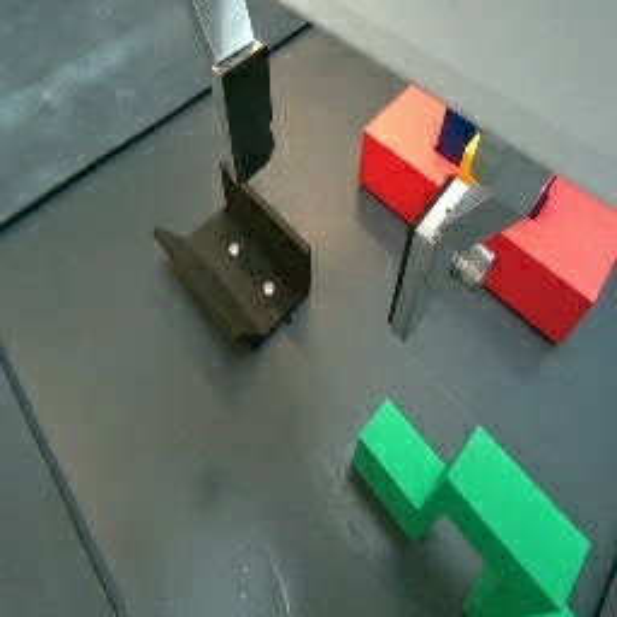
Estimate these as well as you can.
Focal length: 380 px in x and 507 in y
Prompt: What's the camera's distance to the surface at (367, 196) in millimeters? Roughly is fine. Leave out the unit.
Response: 415

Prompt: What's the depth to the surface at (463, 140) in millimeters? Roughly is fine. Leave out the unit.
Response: 340

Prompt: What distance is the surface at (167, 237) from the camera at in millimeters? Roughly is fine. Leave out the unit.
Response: 347

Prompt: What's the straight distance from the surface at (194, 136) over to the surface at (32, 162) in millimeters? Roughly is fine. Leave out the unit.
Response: 175

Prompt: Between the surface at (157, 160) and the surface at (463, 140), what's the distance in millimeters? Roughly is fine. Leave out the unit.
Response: 333

